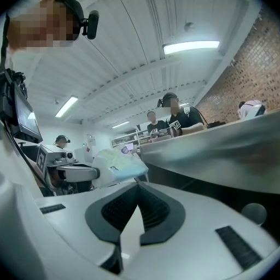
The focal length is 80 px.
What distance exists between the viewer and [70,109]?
8.686 ft

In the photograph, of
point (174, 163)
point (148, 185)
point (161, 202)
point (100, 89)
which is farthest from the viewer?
point (100, 89)

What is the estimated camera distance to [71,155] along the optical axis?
0.196m

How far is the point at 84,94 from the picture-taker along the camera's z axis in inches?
85.62

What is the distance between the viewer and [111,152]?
0.639ft

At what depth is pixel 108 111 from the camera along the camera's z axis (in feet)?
12.382

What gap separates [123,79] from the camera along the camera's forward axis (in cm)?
193.6

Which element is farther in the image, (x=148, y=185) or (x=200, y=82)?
(x=200, y=82)

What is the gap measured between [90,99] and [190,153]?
3.127 meters

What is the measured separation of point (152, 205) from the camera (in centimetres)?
7.5

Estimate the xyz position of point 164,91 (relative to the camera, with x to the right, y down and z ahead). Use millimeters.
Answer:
(1032, -1999, 3057)

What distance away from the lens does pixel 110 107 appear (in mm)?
3477

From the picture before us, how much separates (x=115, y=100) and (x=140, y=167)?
3474 mm

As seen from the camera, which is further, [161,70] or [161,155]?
[161,70]

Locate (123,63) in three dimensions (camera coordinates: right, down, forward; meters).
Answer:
(-0.383, -1.832, 1.542)

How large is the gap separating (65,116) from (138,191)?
14.319 feet

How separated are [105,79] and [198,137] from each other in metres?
2.690
